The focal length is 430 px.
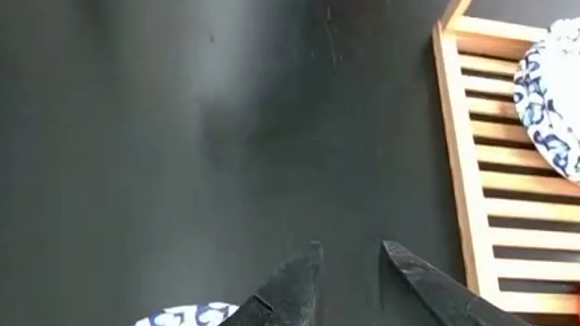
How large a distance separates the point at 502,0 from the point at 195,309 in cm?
48.4

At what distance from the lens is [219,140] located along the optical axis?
0.370 meters

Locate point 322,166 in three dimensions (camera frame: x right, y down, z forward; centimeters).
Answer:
(2.8, 0.3, 36.8)

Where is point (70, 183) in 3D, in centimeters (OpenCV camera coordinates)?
(-16.4, 1.6, 33.6)

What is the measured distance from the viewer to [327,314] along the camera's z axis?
1.010ft

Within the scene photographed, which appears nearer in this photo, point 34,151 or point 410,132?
point 34,151

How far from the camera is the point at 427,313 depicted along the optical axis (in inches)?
2.82

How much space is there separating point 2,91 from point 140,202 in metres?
0.152

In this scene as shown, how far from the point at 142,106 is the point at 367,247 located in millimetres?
221

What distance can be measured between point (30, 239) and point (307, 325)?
0.309 metres

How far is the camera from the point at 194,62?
16.08 inches

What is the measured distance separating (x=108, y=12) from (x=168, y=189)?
0.635 ft

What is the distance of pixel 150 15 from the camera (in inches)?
16.91

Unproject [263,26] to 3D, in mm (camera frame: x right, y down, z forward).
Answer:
(-25, -134, 441)

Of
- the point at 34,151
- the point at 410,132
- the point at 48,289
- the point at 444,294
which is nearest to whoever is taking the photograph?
the point at 444,294

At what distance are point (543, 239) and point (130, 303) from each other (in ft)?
1.087

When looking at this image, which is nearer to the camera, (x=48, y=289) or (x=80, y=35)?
(x=48, y=289)

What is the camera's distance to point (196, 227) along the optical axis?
33.0 cm

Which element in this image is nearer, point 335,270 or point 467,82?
point 335,270

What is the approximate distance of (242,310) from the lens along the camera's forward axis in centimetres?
6.9

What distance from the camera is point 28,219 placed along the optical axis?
0.319 meters

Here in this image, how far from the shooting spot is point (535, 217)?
360 mm

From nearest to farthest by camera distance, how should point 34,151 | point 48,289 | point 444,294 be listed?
point 444,294 < point 48,289 < point 34,151
